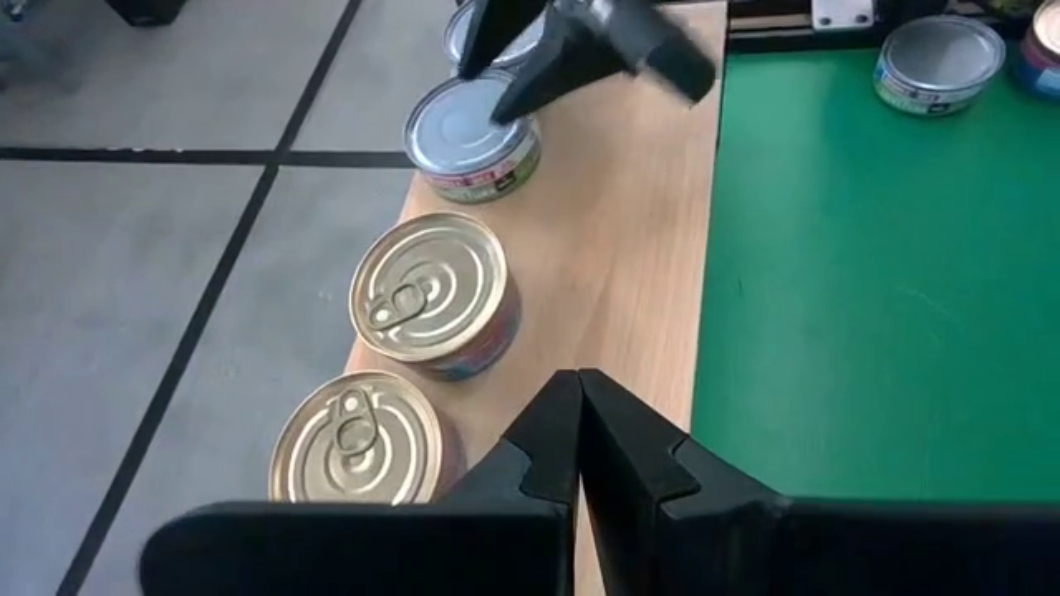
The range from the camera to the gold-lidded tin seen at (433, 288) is 26.9 cm.
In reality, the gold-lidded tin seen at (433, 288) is 8.9 cm wide.
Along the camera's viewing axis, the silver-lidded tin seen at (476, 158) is 30.6 cm out.
